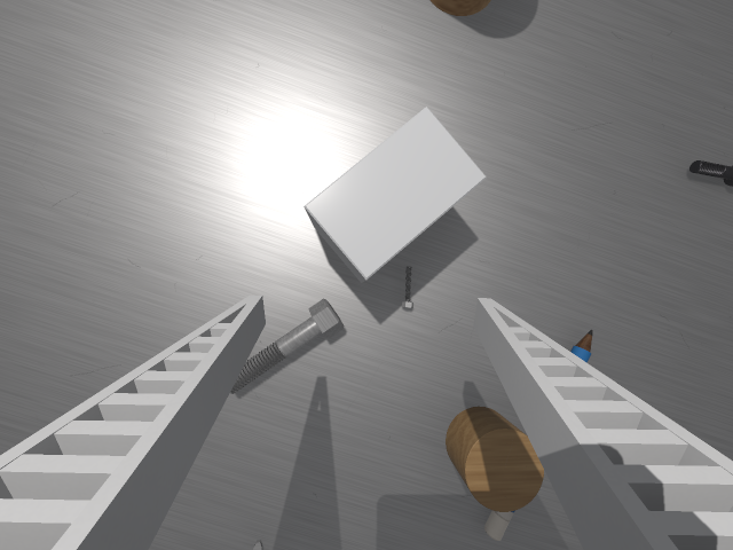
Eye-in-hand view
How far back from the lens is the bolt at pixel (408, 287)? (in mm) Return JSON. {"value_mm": 211}
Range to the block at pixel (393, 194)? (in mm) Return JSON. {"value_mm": 162}
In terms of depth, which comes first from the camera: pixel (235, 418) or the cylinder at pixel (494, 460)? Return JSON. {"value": "cylinder at pixel (494, 460)"}
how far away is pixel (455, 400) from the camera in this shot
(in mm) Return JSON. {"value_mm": 214}
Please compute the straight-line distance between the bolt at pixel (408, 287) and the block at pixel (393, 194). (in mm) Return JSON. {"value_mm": 69}
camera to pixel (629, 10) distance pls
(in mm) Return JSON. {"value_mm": 234}
